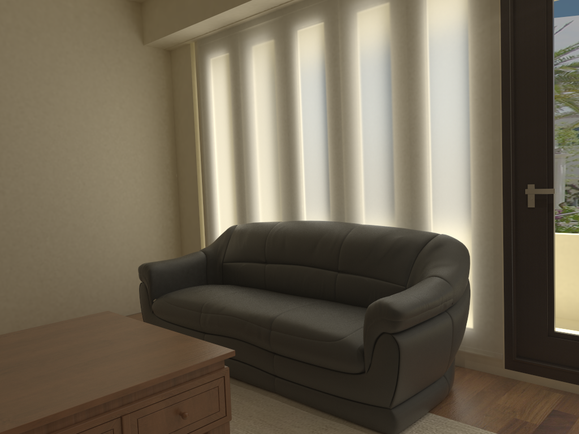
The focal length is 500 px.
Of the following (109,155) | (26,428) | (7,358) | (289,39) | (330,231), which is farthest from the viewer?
(109,155)

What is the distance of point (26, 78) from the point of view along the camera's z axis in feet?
13.5

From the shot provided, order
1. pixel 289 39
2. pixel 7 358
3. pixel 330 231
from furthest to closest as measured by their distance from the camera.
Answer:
pixel 289 39 > pixel 330 231 > pixel 7 358

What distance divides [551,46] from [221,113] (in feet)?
9.07

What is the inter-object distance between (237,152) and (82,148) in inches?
54.6

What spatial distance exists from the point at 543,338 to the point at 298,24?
277cm

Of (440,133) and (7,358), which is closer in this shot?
(7,358)

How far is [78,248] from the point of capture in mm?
4464

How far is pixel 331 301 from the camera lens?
10.7 feet

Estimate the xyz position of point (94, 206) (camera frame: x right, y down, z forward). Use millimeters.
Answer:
(-1773, -95, 4565)

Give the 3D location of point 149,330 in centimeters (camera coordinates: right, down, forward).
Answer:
(-72, 58, 257)

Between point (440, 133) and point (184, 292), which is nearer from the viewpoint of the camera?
point (440, 133)

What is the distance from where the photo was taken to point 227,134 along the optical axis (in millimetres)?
4557

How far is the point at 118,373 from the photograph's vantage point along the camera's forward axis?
200 centimetres

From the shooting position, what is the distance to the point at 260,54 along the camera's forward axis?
4.18 m

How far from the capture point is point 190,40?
4755mm

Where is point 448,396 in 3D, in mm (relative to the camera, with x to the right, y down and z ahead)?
(872, 990, 2756)

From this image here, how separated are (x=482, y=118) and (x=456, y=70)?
1.14 ft

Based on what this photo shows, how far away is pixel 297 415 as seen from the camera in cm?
261

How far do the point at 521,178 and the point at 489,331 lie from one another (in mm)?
934

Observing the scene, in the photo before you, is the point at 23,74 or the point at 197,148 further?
the point at 197,148

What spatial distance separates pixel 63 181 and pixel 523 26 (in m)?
3.70

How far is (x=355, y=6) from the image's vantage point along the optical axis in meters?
3.49
